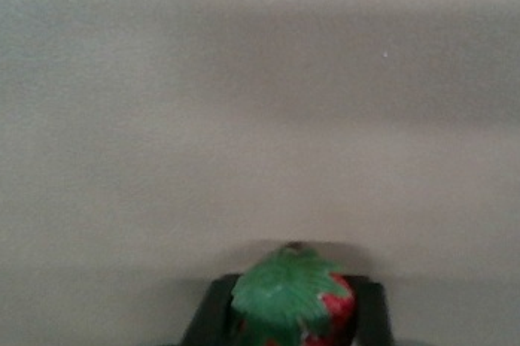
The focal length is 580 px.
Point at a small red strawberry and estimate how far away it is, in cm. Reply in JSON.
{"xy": [295, 306], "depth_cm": 13.6}
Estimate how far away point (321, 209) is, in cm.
15.0
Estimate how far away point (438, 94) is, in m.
0.143
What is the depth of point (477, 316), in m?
0.158
